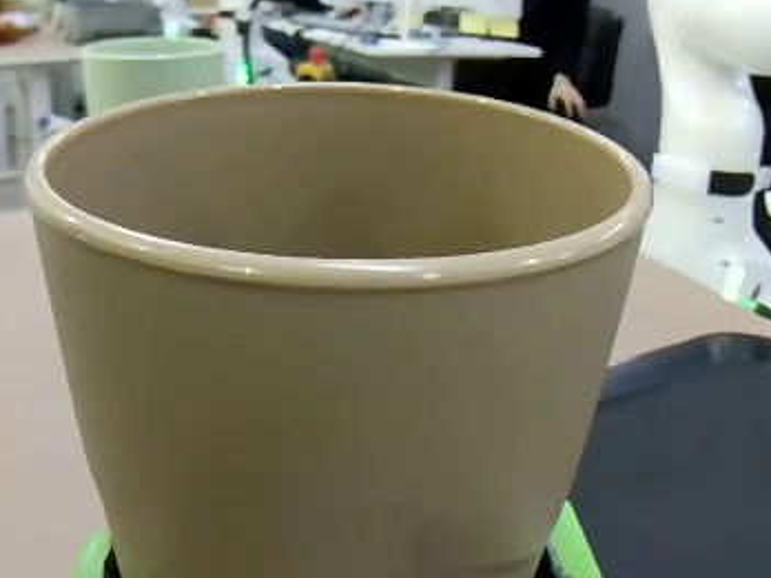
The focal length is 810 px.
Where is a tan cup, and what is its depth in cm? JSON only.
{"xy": [337, 302], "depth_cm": 6.7}
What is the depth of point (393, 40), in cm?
212.7
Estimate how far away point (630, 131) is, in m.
3.491
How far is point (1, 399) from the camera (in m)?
0.403
